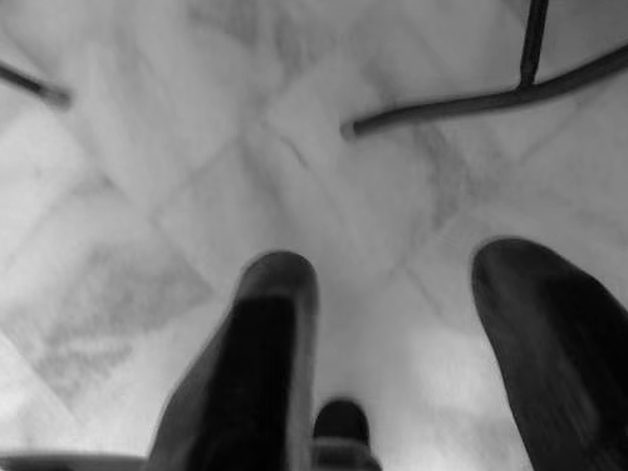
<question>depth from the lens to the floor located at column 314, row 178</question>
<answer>approximately 26.5 inches</answer>
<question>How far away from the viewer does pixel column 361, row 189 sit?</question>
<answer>approximately 26.0 inches</answer>
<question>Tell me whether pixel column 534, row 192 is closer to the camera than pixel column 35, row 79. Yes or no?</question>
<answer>yes</answer>
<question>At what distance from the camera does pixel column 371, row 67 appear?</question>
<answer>approximately 27.0 inches</answer>
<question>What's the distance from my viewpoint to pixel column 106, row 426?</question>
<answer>approximately 25.8 inches</answer>
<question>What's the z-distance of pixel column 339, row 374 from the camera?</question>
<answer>approximately 24.4 inches</answer>
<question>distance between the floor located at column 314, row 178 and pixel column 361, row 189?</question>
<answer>approximately 2.5 inches</answer>
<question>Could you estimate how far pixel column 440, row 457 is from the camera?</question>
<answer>approximately 23.1 inches</answer>
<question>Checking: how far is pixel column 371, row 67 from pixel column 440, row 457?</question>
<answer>approximately 19.9 inches</answer>
